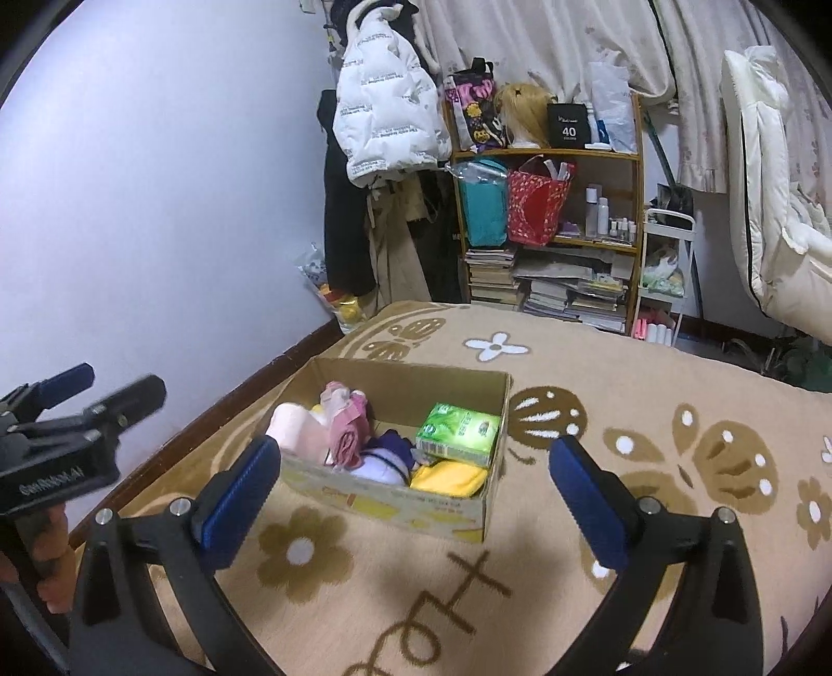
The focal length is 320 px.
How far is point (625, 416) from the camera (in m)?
0.363
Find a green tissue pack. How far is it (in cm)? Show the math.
Pixel: (458, 427)
Opposite edges: (421, 426), (495, 443)
Span in the image = √((495 − 421)² + (443 − 426)²) = 76 px
Actual span ≈ 7.5 cm
Distance = focal length × actual span / span in the image = 320 × 7.5 / 76 = 31.6 cm
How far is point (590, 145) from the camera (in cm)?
79.0
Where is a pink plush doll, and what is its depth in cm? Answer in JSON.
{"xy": [346, 424], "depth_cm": 29.1}
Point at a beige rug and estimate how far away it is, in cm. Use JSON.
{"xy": [624, 416], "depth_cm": 36.3}
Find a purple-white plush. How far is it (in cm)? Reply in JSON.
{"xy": [382, 460], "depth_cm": 32.0}
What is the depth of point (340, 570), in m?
0.267
